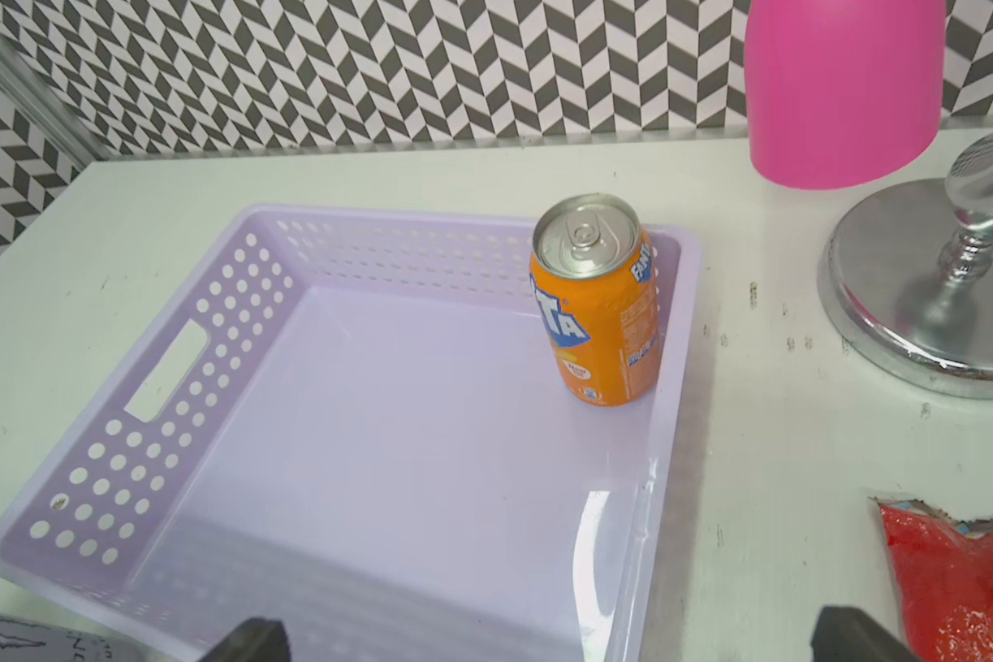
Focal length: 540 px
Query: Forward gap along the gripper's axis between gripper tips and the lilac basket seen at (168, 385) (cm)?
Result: 29.3
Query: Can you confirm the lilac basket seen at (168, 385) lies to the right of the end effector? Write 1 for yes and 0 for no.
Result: 0
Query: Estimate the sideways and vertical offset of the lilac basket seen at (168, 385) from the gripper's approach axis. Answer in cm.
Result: left 27.5, down 14.4
